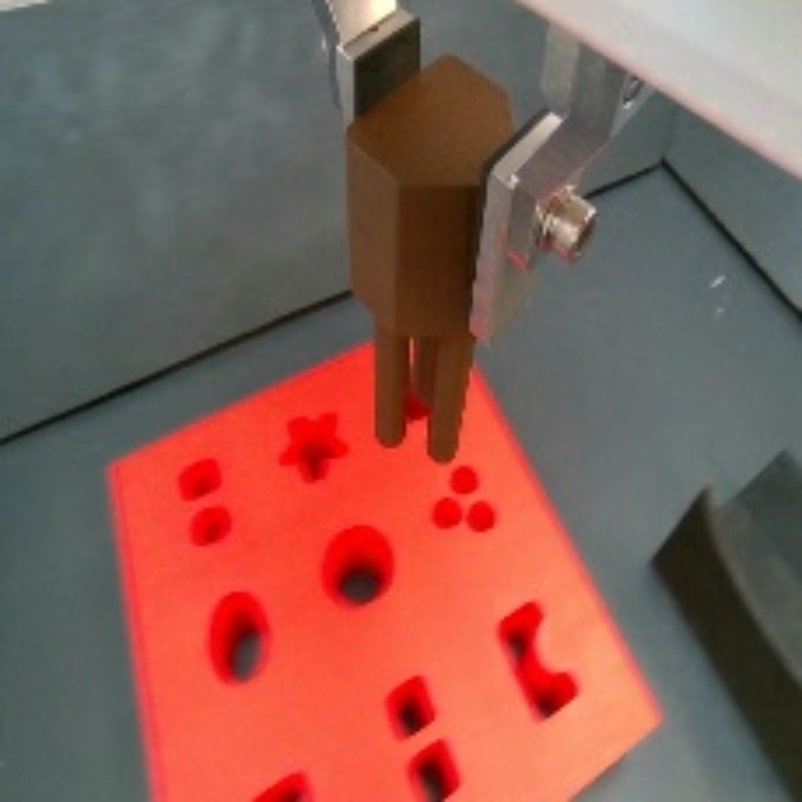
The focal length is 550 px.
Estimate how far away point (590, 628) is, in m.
0.29
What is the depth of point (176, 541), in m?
0.31
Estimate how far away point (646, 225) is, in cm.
52.0
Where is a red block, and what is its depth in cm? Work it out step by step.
Pixel: (320, 611)
Opposite edges: (132, 617), (576, 559)
Size in pixels = √((576 - 132)² + (617 - 559)²) = 448 px
Physical size ≈ 24.2 cm
Depth = focal length · physical size / size in pixels = 550 · 24.2 / 448 = 29.7 cm
